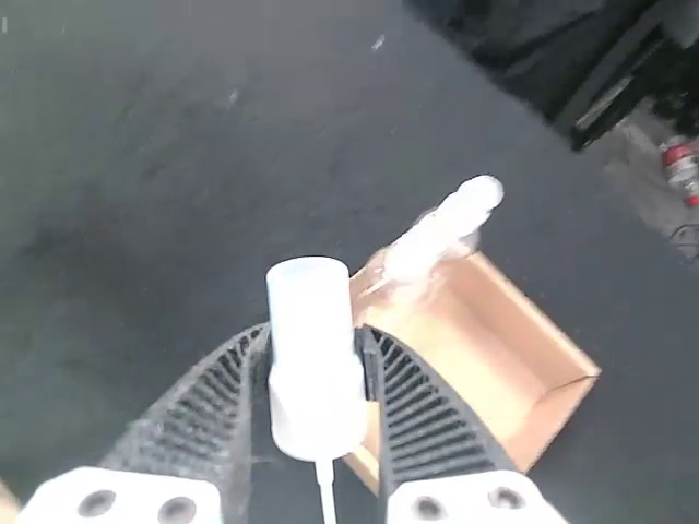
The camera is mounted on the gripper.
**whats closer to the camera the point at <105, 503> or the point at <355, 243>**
the point at <105, 503>

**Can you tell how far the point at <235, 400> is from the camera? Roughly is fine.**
10 centimetres

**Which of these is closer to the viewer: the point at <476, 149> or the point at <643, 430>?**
the point at <643, 430>

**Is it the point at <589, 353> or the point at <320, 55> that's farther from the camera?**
the point at <320, 55>

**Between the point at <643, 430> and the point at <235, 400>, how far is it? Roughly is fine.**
36 centimetres

